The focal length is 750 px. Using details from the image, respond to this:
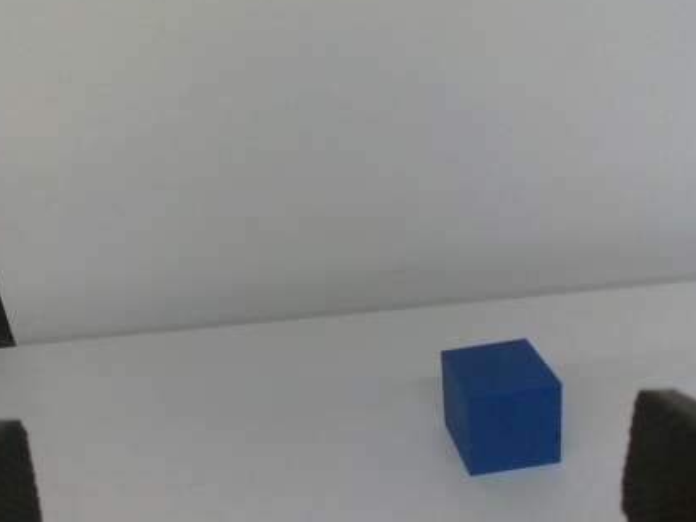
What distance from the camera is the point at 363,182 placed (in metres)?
0.59

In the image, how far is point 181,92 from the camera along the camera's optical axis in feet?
1.82

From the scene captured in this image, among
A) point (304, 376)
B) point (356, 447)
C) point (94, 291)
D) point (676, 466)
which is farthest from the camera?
point (94, 291)

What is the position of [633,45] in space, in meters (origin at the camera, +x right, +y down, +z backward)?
(0.206, -0.156, -0.565)

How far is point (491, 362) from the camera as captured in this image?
1.372 feet

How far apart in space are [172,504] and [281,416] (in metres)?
0.09

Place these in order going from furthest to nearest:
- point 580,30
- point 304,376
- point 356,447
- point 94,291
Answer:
point 94,291, point 580,30, point 304,376, point 356,447

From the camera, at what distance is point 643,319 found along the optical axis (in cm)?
54.5

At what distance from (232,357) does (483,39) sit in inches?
11.50

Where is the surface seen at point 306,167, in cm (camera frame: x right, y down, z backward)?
(-3.2, -7.2, -58.1)

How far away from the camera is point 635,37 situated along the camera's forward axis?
1.848 ft

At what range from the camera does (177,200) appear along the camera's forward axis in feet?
1.92

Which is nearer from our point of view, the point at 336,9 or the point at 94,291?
the point at 336,9

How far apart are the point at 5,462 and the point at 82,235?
1.716 ft

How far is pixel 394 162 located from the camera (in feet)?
1.92

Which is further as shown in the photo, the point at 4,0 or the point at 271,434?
the point at 4,0

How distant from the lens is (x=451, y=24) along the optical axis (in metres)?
0.55

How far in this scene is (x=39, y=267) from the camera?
59.7 cm

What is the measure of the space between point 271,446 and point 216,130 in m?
0.25

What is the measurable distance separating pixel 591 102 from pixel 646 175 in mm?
76

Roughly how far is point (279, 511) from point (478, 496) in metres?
0.10

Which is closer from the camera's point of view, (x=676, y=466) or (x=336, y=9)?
(x=676, y=466)

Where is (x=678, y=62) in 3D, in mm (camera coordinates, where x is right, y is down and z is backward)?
(240, -145, -572)
